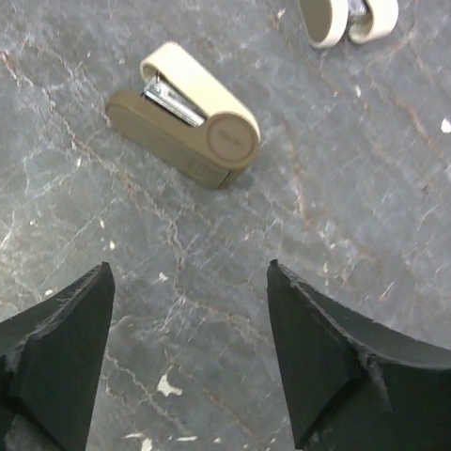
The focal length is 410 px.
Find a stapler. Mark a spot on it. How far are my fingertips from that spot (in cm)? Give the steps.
Where the fingertips would meet: at (189, 272), depth ≈ 15.0 cm
Stapler: at (182, 117), depth ≈ 17.5 cm
Ahead = object depth − fingertip depth = 17.5 − 15.0 = 2.5 cm
Right of the fingertips ≈ -0.3 cm
Down from the fingertips ≈ -6.4 cm
Total distance = √(ahead² + right² + down²) = √(2.5² + (-0.3)² + (-6.4)²) = 6.9 cm
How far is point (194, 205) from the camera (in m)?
0.189
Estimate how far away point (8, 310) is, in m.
0.166
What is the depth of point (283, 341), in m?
0.127
